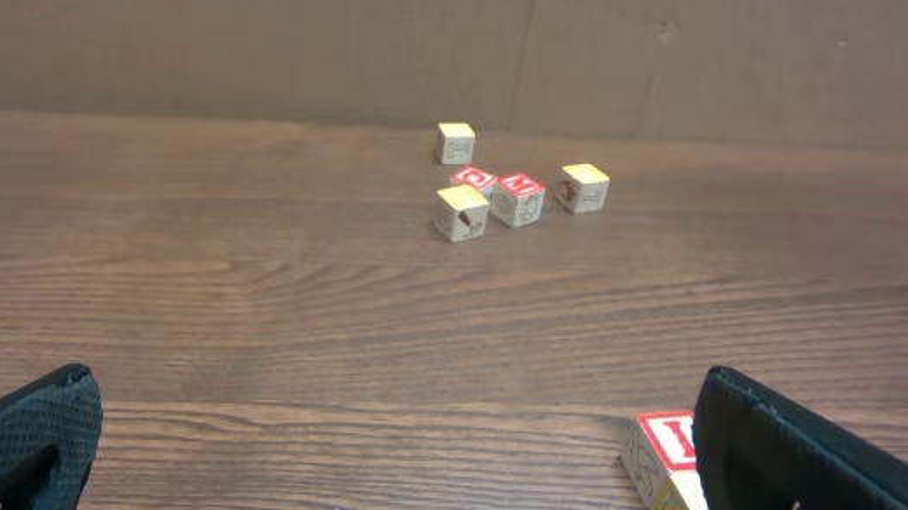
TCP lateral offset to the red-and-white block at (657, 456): 119 millimetres to the right
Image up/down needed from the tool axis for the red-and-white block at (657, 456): down
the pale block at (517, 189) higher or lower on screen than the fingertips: higher
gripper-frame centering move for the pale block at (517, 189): 102 millimetres to the right, 121 millimetres down
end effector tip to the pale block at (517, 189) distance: 372 millimetres
